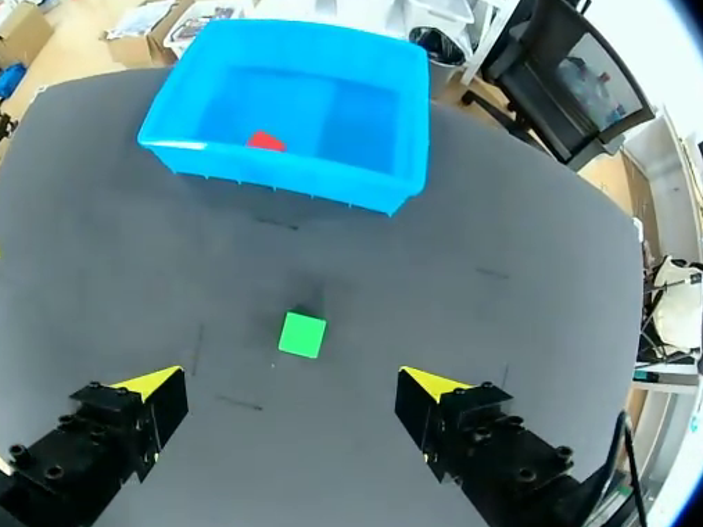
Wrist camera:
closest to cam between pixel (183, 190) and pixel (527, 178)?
pixel (183, 190)
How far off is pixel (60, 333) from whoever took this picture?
~0.19m
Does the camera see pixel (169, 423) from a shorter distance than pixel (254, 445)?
yes
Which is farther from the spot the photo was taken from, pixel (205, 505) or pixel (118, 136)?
pixel (118, 136)
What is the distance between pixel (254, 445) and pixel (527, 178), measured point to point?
~0.40m
